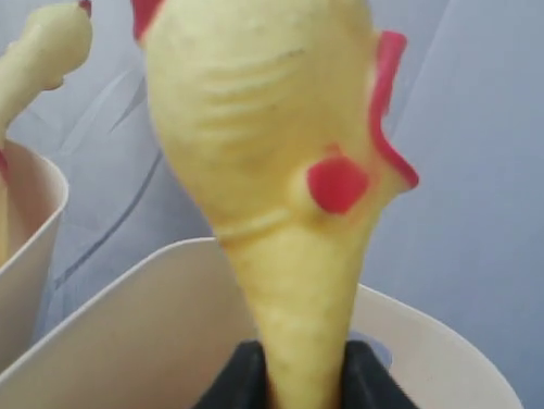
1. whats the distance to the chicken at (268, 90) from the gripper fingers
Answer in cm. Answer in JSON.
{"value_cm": 6.6}
